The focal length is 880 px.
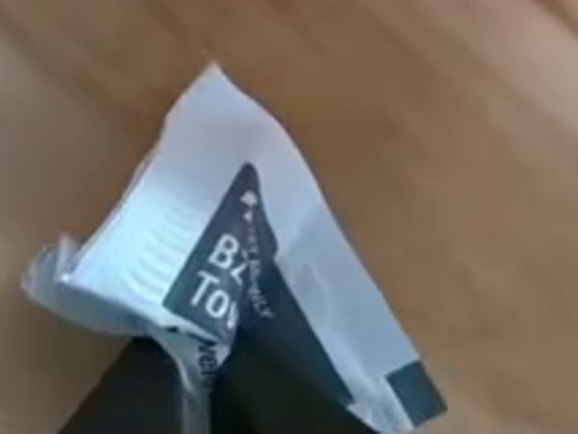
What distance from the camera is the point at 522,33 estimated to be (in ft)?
0.38

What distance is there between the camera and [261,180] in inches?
4.22

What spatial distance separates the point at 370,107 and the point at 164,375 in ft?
0.14

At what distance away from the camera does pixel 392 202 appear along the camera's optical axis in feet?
0.38

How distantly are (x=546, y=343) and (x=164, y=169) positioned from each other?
0.181 ft

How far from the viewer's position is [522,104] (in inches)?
4.62

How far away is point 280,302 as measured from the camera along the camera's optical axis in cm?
10.7

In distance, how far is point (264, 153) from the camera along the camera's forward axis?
0.11 meters

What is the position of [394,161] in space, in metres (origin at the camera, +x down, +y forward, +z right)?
(-0.007, 0.115, 0.012)

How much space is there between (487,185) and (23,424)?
6.6 cm

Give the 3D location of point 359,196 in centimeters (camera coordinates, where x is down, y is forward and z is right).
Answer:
(-0.3, 11.4, 0.8)

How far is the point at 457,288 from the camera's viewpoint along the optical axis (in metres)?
0.12

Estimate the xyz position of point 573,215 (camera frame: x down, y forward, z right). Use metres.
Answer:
(0.000, 0.120, 0.035)

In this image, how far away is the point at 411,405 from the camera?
0.371ft

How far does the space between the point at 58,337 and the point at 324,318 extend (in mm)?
33

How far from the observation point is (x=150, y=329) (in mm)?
101

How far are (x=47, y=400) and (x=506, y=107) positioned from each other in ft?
0.22

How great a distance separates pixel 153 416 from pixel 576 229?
65 millimetres
